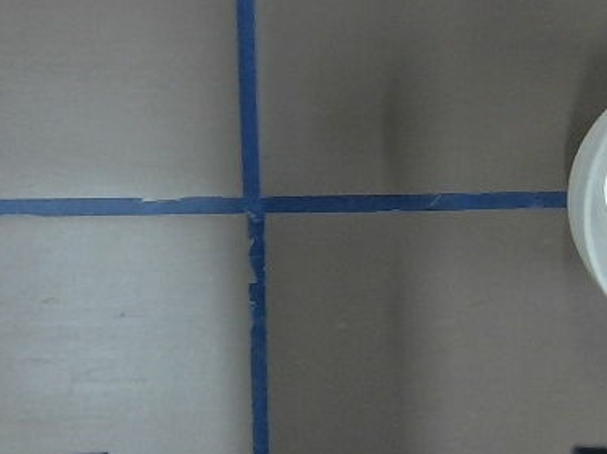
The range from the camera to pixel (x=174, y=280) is 44 centimetres.
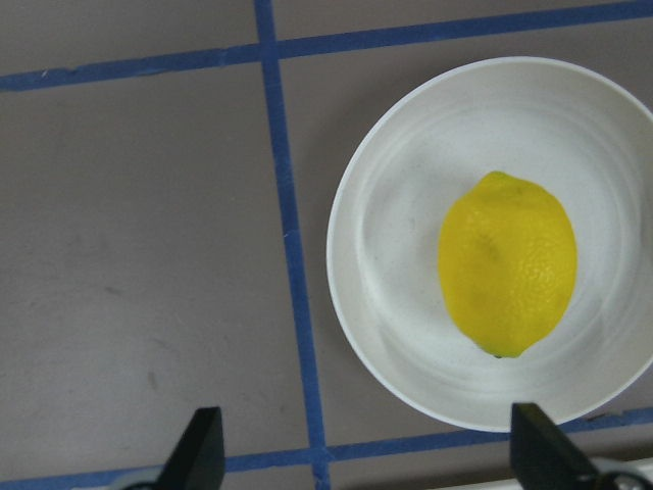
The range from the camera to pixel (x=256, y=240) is 28 centimetres.
